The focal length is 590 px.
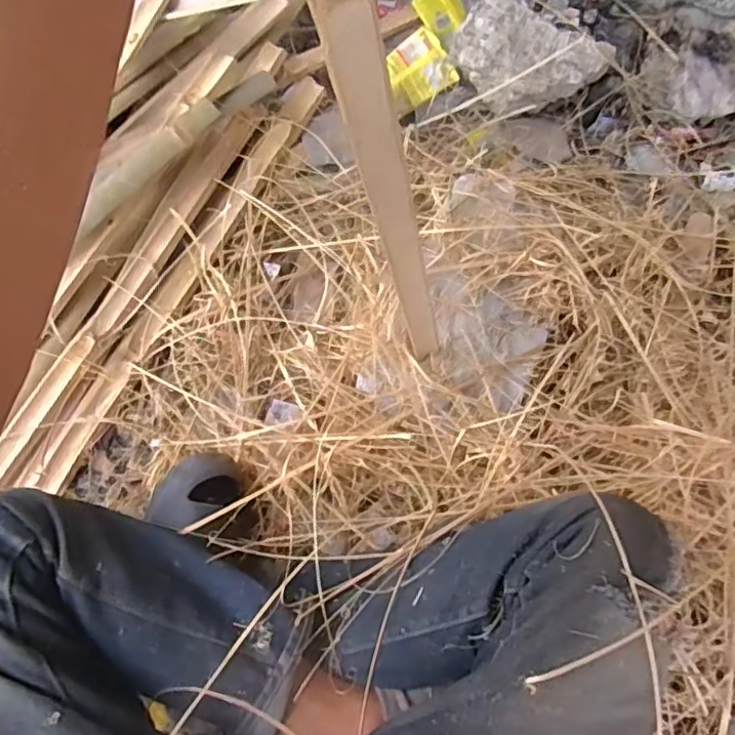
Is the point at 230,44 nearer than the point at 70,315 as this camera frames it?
No

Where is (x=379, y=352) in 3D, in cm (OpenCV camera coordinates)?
(1.5, -1.8, 69.7)

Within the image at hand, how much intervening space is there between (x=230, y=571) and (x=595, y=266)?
549 mm

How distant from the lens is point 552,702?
1.398 feet

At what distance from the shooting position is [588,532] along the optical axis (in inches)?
18.72

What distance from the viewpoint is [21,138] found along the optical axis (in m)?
0.176

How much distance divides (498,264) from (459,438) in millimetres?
223

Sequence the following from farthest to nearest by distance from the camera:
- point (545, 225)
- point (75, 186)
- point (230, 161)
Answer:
point (230, 161) > point (545, 225) > point (75, 186)

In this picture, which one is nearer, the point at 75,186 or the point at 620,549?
the point at 75,186

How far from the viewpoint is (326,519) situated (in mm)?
676

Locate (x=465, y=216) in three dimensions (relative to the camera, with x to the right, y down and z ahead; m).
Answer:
(0.127, -0.193, 0.754)

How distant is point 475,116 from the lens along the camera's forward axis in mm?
958

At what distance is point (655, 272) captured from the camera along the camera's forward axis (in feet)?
2.389

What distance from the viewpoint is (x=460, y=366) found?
0.707 m

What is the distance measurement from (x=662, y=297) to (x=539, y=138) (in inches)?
15.00

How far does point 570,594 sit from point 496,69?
2.516 feet

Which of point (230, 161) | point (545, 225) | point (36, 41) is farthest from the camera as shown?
point (230, 161)

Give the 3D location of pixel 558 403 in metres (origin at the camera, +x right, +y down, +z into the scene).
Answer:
(0.231, 0.044, 0.702)

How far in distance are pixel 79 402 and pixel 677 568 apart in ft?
2.220

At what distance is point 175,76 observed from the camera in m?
0.835

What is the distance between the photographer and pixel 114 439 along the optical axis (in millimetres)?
756

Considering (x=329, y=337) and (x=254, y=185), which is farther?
(x=254, y=185)

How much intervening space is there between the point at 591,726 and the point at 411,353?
0.401m
